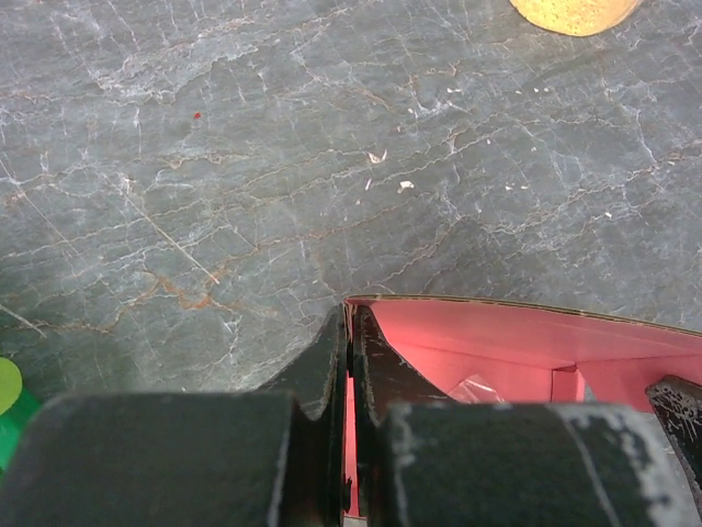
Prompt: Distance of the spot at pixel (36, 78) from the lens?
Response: Approx. 0.25 metres.

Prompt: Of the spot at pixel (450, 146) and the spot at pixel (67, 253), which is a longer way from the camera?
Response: The spot at pixel (450, 146).

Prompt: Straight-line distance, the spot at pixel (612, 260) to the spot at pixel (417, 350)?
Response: Approx. 0.14 metres.

